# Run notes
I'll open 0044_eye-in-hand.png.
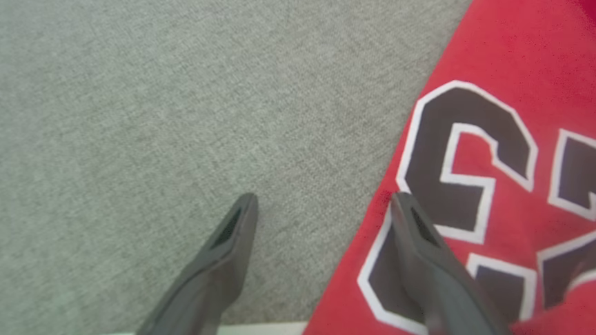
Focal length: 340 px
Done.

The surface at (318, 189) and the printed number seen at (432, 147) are 0.039 m apart.
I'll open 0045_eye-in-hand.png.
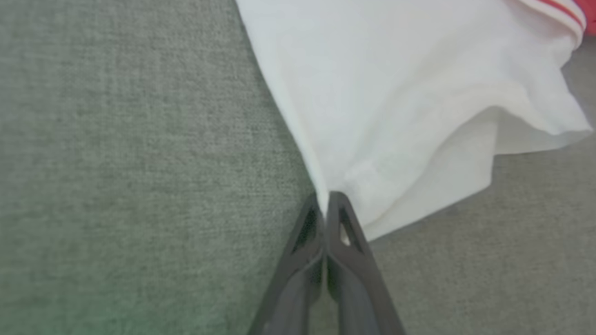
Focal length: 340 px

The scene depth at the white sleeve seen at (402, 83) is 0.121 m.
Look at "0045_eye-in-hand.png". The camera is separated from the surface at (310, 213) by 0.092 m.
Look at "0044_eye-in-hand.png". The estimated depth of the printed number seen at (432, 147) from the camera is 0.104 m.
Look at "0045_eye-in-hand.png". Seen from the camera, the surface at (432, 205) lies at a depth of 0.110 m.
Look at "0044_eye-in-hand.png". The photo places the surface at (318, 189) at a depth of 0.105 m.
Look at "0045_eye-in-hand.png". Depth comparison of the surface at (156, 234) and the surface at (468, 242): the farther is the surface at (468, 242).
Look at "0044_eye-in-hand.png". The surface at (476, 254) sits 0.086 m from the camera.
